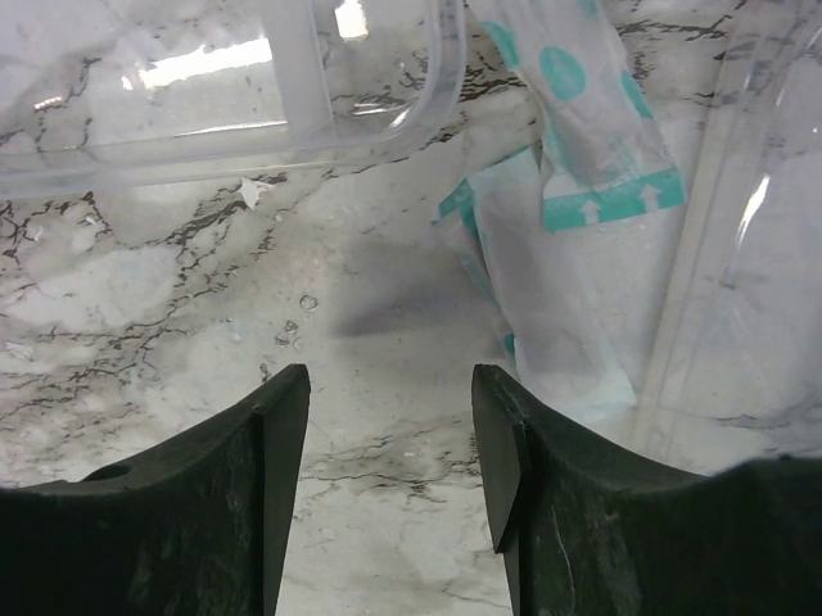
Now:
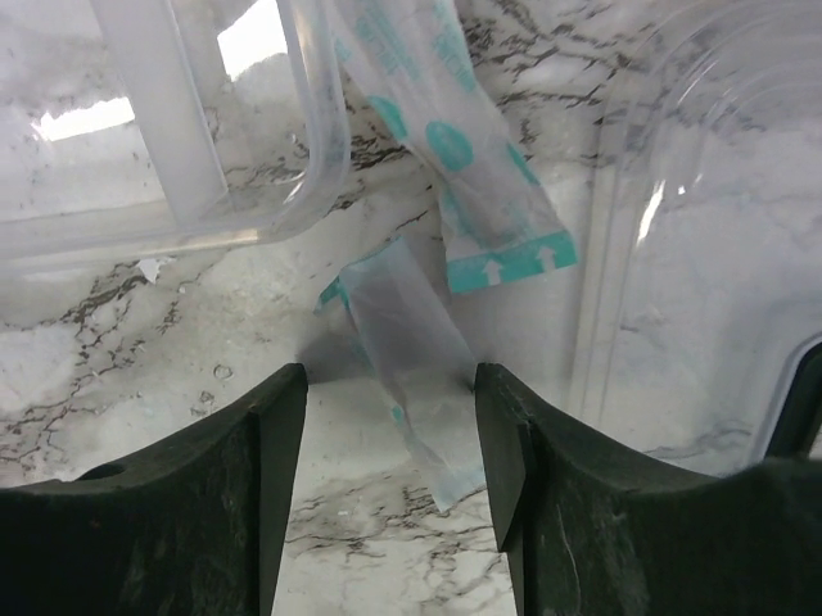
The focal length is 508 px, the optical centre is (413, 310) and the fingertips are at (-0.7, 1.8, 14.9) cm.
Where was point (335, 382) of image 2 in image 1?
[417, 319]
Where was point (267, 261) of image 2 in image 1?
[362, 192]
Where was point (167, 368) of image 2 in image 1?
[257, 295]
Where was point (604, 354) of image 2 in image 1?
[696, 311]
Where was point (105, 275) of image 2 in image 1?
[209, 199]
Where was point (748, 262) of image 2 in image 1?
out of view
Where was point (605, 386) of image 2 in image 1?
[694, 346]
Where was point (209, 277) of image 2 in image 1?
[305, 206]
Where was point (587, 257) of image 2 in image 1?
[689, 204]
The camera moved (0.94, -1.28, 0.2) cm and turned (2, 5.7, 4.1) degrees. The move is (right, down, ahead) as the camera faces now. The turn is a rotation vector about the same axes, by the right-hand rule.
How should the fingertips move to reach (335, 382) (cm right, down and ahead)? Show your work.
In image 1: (417, 319)
Lens distortion: small
Without the rotation = (417, 319) rotated by (-2, -5.7, -4.1) degrees = (368, 338)
Disparity in y = 338 - 382 = -44 px
Pixels from centre = 338 - 310 = 28 px
Depth = (focal length * move down - pixels from centre * move ahead) / disparity = (508 * (-1.28) - 28 * 0.2) / (-44) = (-650.24 - 5.6) / (-44) = -655.84 / (-44) = 14.9 cm
Right of the camera = (x - centre x) * depth / focal length = (335 - 413) * 14.9 / 508 = -2.3 cm
Down from the camera = (y - centre y) * depth / focal length = (382 - 310) * 14.9 / 508 = 2.1 cm
From the fingertips = (right, down, depth) - fingertips = (-2.3, 2.1, 14.9) - (-0.7, 1.8, 14.9) = (-1.6, 0.3, 0.0) cm
Between the fingers? yes
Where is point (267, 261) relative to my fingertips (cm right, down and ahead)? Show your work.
In image 1: (362, 192)
Lens distortion: small
Without the rotation = (362, 192) rotated by (-2, -5.7, -4.1) degrees = (303, 215)
Disparity in y = 215 - 261 = -46 px
Pixels from centre = 215 - 310 = -95 px
Depth = (focal length * move down - pixels from centre * move ahead) / disparity = (508 * (-1.28) - (-95) * 0.2) / (-46) = (-650.24 - (-19)) / (-46) = -631.24 / (-46) = 13.7 cm
Right of the camera = (x - centre x) * depth / focal length = (267 - 413) * 13.7 / 508 = -3.9 cm
Down from the camera = (y - centre y) * depth / focal length = (261 - 310) * 13.7 / 508 = -1.3 cm
From the fingertips = (right, down, depth) - fingertips = (-3.9, -1.3, 13.7) - (-0.7, 1.8, 14.9) = (-3.2, -3.1, -1.2) cm
Between the fingers? no
